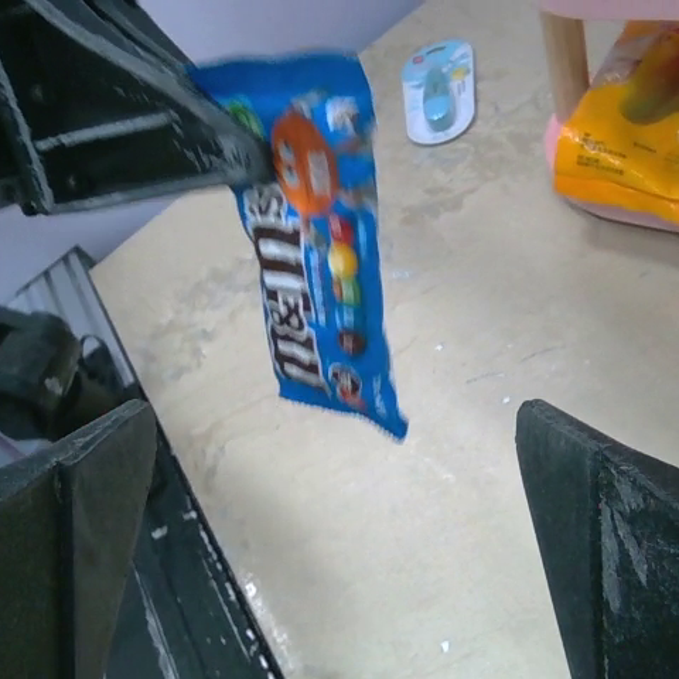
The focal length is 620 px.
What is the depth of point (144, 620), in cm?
44.6
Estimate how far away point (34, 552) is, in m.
0.090
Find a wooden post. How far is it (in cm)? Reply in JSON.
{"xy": [562, 28], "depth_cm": 43.7}
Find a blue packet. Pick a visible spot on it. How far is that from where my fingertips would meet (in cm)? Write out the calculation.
Where the fingertips would meet: at (335, 412), depth ≈ 15.0 cm
Blue packet: at (299, 98), depth ≈ 17.3 cm
Forward = object depth - fingertip depth = 17.3 - 15.0 = 2.3 cm
Right of the fingertips ≈ -1.1 cm
Down from the fingertips ≈ -8.6 cm
Total distance = sqrt(forward^2 + right^2 + down^2) = sqrt(2.3^2 + (-1.1)^2 + (-8.6)^2) = 9.0 cm
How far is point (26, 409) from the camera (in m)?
0.456
